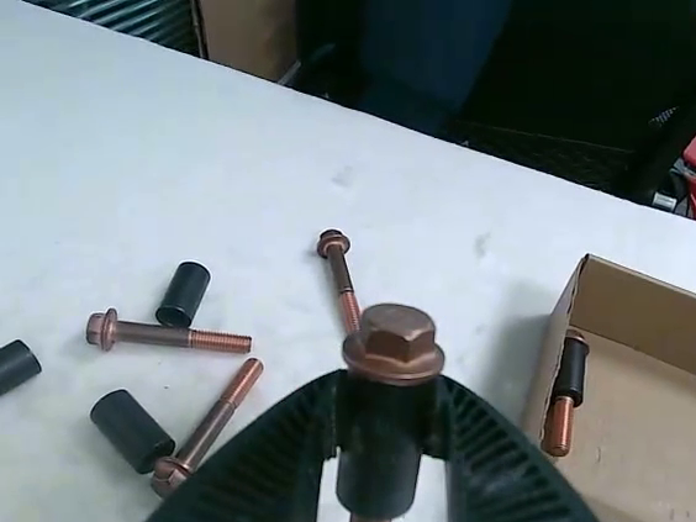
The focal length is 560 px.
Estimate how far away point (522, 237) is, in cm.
39.6
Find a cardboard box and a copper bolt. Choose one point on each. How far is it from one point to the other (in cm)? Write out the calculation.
Cardboard box: at (679, 459), depth ≈ 28.4 cm
Copper bolt: at (170, 469), depth ≈ 21.9 cm
Gap across the image ≈ 23.1 cm
Depth gap = 28.4 - 21.9 = 6.5 cm
Distance = √(gap across the image² + depth gap²) = √(23.1² + 6.5²) = 24.0 cm
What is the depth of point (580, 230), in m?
0.42
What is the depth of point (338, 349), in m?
0.29
